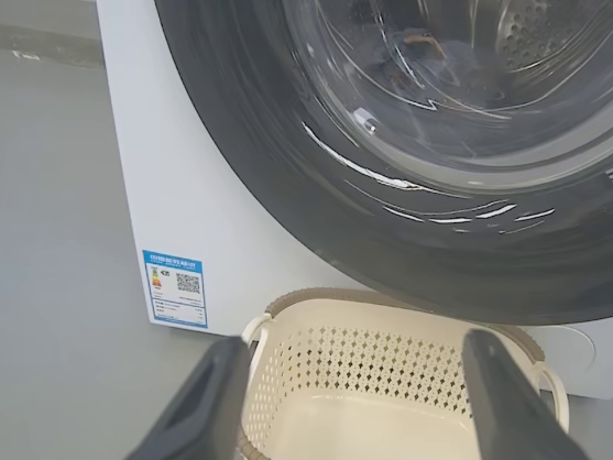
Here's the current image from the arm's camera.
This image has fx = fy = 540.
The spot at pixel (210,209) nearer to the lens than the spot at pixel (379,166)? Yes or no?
no
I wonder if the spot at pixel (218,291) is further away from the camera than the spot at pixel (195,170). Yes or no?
yes
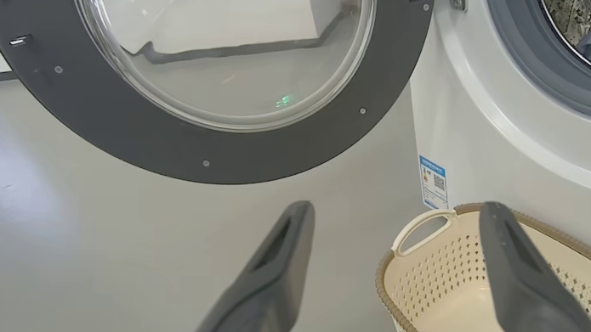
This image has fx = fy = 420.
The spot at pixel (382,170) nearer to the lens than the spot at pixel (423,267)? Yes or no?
no
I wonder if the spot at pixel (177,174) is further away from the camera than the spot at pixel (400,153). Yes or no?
no
